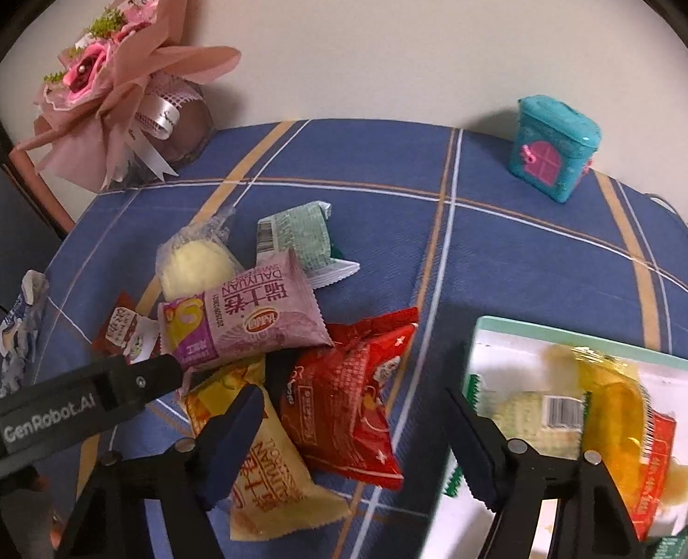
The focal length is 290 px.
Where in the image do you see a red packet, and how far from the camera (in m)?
[343,402], 0.108 m

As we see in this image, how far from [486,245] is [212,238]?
0.654 ft

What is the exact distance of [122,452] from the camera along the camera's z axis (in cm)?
13.8

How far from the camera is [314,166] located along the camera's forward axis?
27.8 centimetres

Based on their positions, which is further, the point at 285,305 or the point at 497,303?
the point at 497,303

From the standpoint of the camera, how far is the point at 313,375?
121 mm

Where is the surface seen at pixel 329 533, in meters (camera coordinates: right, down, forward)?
(-0.008, 0.132, 0.106)

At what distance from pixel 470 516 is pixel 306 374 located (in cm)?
11.6

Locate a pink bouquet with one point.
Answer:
(111, 76)

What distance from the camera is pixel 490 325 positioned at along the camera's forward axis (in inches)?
5.24

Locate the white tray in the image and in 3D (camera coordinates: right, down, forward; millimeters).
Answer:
(576, 337), at (129, 28, 117)

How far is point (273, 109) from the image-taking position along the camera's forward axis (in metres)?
0.36

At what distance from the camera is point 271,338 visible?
0.14 meters

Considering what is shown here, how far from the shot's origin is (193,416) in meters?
0.12

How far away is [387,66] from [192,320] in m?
0.33

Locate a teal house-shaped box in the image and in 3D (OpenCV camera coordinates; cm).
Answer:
[552,155], at (18.4, -11.7, 18.8)

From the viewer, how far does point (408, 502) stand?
4.38 inches

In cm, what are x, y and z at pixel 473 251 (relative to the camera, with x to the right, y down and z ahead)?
(9.3, -2.2, 19.1)

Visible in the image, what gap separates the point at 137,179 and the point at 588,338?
1.864 feet

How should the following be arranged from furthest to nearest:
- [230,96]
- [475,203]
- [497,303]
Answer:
[230,96] > [475,203] > [497,303]

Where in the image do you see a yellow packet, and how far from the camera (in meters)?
(269, 476), 0.100 meters

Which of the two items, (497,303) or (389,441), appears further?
(497,303)
